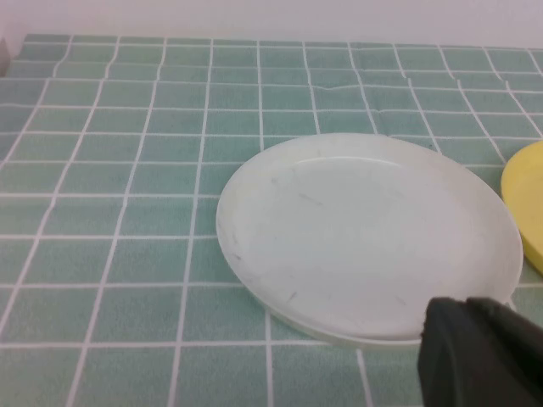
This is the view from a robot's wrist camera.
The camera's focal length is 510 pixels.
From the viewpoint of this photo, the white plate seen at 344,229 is 13.9 in away.
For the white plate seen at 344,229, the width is 7.6 in.
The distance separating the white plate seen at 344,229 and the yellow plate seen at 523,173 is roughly 6.5 in.
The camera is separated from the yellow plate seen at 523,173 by 16.2 in.
